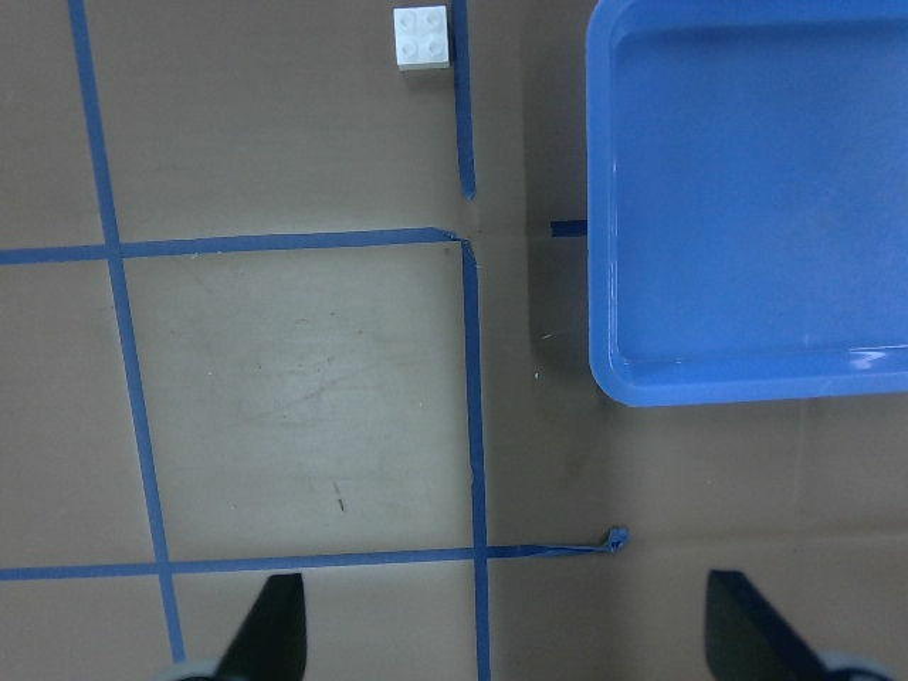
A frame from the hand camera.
how far to the blue tray seen at <748, 121> from the fingertips
A) 0.17 meters B) 0.34 meters C) 0.09 meters D) 0.05 meters
=> B
